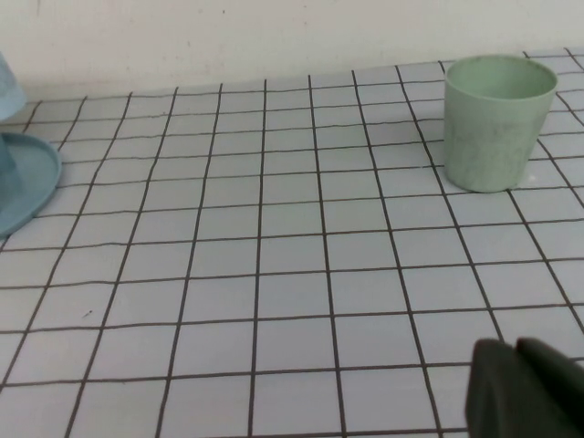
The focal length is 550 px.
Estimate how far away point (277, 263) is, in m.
0.363
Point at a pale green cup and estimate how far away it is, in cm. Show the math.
Pixel: (498, 123)
Endpoints: (497, 192), (501, 54)
Size in pixels = sqrt((501 - 497)^2 + (192 - 54)^2) = 138 px
Physical size: about 10.0 cm
Depth = focal length * physical size / size in pixels = 550 * 10.0 / 138 = 39.9 cm
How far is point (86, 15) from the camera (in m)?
0.511
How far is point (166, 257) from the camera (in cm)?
37.1
